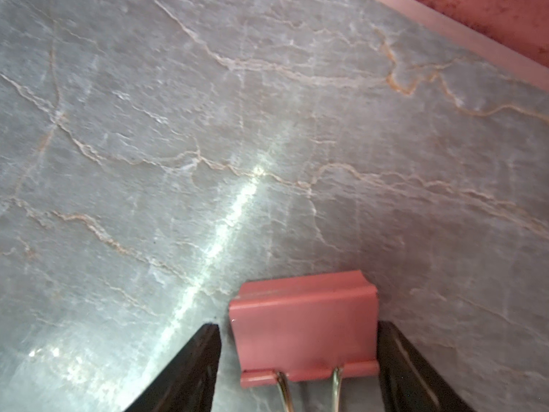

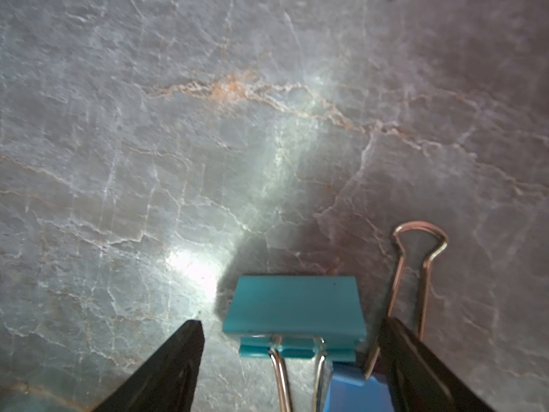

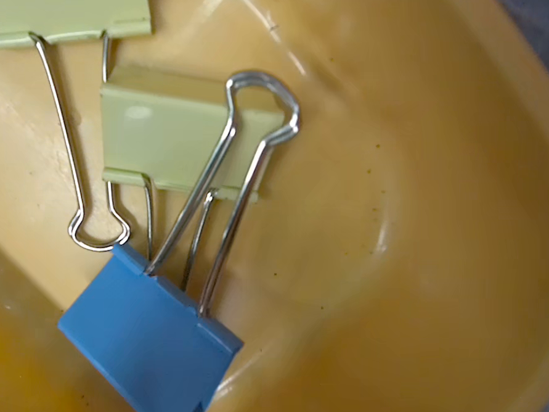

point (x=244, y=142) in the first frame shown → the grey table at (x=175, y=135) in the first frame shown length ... 3.2 centimeters
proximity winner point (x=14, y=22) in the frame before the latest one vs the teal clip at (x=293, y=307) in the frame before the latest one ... The teal clip at (x=293, y=307) in the frame before the latest one
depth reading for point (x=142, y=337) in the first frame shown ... 11.2 centimeters
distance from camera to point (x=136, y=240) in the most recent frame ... 14.3 centimeters
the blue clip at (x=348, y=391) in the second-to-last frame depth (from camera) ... 10.1 centimeters
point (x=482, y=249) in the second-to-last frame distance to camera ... 9.2 centimeters
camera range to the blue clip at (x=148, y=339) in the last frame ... 12.1 centimeters
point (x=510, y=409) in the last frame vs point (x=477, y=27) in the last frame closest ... Point (x=477, y=27) in the last frame
